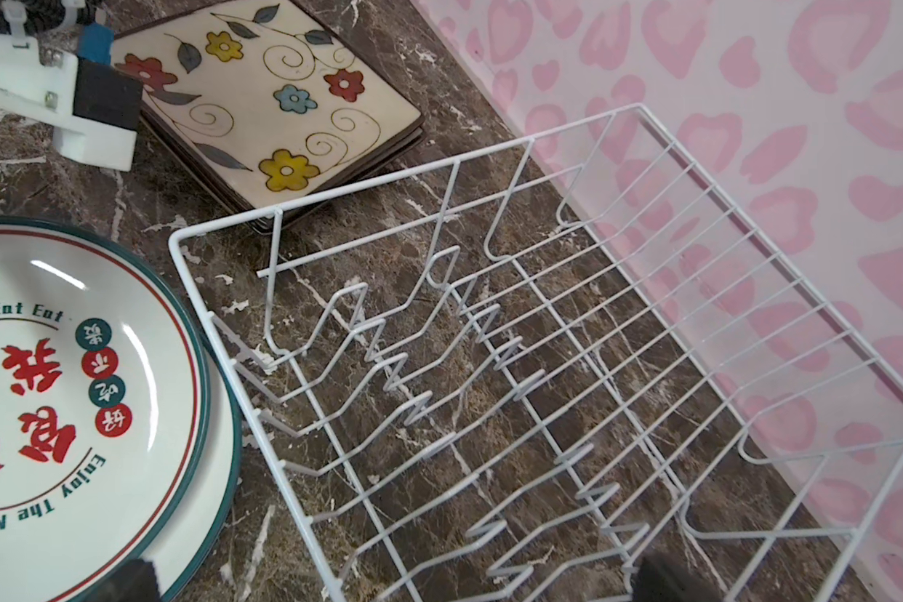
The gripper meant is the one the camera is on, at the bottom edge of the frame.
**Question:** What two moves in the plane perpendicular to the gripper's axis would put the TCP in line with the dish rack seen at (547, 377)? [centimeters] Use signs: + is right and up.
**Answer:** [13.0, -15.4]

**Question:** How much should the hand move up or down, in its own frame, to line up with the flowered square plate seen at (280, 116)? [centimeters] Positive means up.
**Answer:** 3.4

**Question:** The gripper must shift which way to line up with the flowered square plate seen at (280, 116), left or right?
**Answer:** left

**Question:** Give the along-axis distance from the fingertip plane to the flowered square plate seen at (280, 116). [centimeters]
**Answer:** 39.3

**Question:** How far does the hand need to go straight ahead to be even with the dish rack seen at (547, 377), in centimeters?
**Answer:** 29.3

